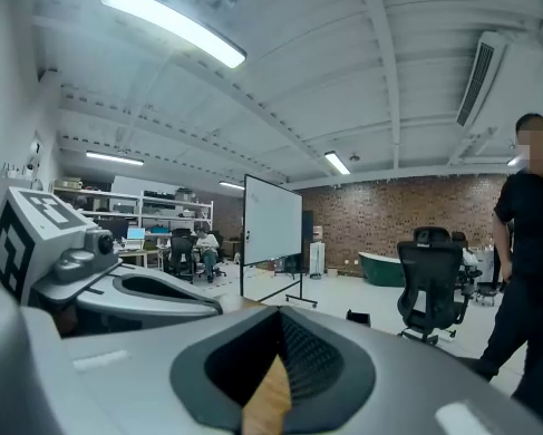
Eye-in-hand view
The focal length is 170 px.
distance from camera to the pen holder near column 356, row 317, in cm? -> ~53 cm
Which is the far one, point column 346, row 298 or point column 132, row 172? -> point column 132, row 172
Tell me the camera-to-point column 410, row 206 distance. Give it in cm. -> ~326 cm
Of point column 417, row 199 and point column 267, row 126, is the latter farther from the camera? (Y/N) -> N
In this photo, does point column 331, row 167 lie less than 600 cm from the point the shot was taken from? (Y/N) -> Y
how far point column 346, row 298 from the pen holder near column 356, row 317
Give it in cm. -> ~254 cm
